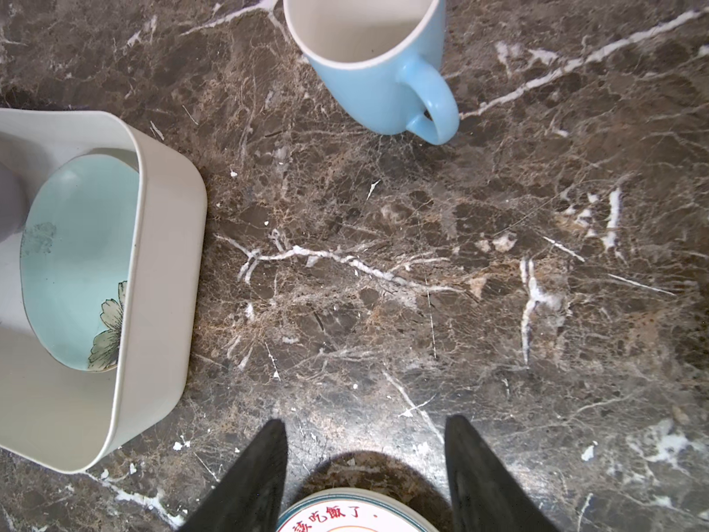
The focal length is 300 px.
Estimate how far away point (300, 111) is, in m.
0.264
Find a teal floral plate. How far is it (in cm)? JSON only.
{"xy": [81, 218], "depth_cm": 31.8}
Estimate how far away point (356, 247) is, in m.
0.248
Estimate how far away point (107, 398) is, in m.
0.311
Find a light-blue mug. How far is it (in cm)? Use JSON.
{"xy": [386, 72], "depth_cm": 14.9}
